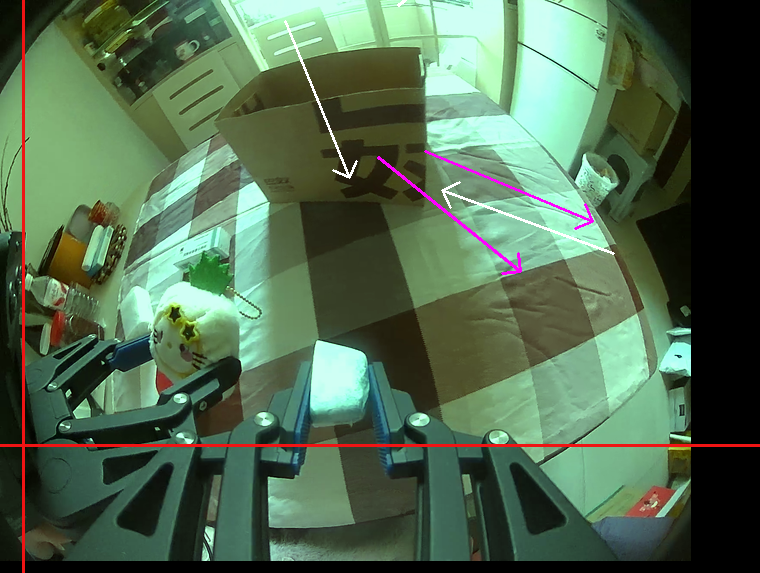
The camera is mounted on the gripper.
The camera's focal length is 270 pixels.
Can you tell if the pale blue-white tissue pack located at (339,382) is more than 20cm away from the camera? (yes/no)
No.
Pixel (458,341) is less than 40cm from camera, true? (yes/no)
Yes.
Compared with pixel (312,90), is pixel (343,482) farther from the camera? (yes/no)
No.
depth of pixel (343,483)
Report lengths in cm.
22.4cm.
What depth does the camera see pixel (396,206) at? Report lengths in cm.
32.0cm.
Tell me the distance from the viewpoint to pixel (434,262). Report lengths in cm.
28.2cm.
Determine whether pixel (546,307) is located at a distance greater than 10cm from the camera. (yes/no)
Yes.
